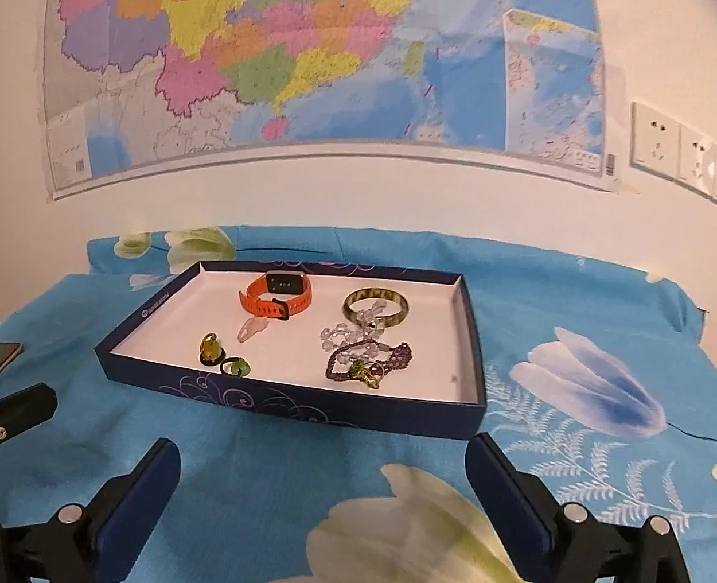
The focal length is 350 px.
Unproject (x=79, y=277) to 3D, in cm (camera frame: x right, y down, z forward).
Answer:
(-45.5, -4.2, 44.8)

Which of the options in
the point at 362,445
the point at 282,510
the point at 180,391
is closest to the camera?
the point at 282,510

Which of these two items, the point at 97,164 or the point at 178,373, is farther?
the point at 97,164

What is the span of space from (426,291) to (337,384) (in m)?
0.154

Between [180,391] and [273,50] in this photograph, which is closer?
[180,391]

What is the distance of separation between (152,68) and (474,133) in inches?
17.66

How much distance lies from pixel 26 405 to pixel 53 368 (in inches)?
8.48

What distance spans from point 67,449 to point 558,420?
0.354m

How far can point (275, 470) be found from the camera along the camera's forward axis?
0.178 m

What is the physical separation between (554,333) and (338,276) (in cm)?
23.0

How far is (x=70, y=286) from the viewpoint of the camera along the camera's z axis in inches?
16.45

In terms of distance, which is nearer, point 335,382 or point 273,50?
point 335,382

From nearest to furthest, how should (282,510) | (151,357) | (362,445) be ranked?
(282,510) → (362,445) → (151,357)

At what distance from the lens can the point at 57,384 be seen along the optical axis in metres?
0.226

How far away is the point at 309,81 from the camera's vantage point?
371 mm

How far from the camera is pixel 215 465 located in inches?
6.97

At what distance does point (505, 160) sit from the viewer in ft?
1.232

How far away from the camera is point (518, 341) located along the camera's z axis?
0.295 metres

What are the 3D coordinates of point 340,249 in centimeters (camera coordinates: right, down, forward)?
(-2.2, -5.2, 43.1)

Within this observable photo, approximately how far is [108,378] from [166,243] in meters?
0.288

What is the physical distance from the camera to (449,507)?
0.157 m

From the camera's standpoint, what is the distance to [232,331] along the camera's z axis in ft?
1.001

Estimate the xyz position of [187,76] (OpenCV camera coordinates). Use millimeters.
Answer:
(-222, -311, 380)
